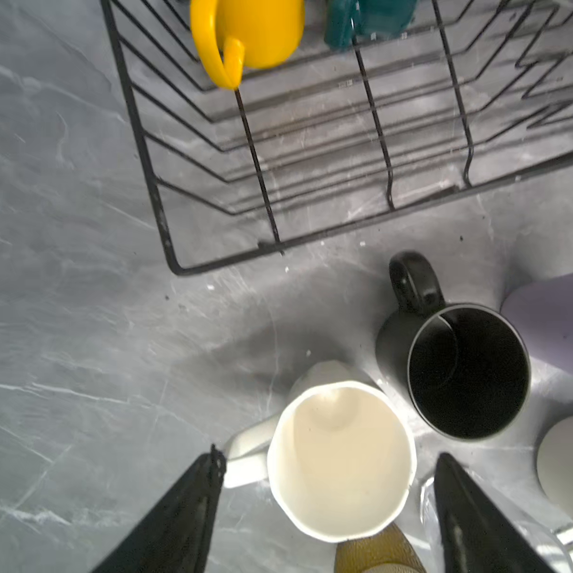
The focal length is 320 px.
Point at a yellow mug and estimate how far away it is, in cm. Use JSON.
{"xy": [258, 28], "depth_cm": 23.4}
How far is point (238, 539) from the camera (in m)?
0.282
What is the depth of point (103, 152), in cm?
28.5
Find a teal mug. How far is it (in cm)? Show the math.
Pixel: (379, 18)
Edges: (325, 25), (408, 25)
Span in the image = 408 - 325 = 83 px
Actual span ~ 6.9 cm
Depth = focal length * actual span / span in the image = 320 * 6.9 / 83 = 26.6 cm
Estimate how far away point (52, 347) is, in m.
0.280
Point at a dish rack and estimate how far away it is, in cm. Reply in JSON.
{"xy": [510, 90], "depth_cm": 30.0}
